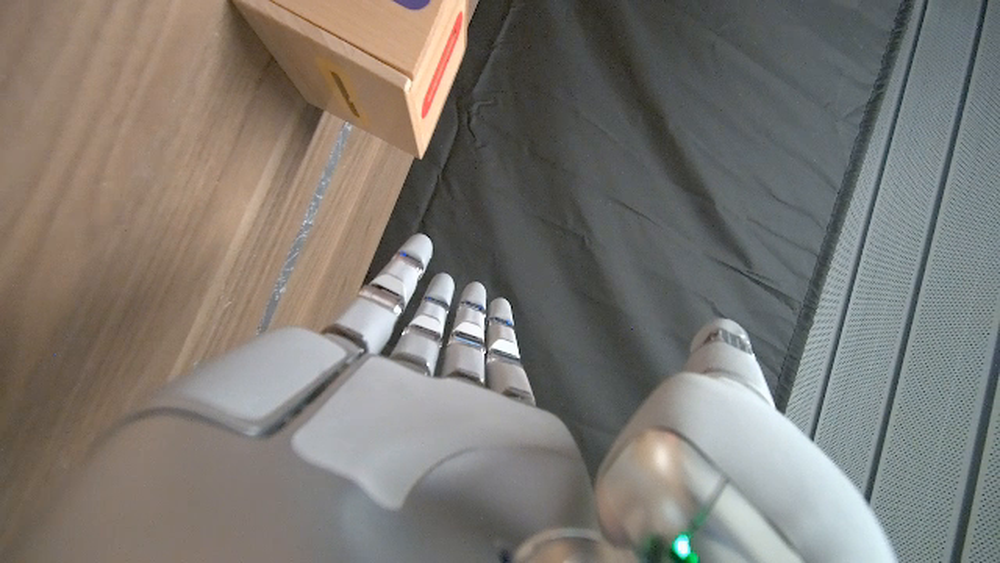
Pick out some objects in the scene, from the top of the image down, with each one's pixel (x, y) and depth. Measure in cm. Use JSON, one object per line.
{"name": "wooden box", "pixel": [388, 69], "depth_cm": 17.5}
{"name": "black fabric sheet", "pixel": [632, 175], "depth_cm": 67.6}

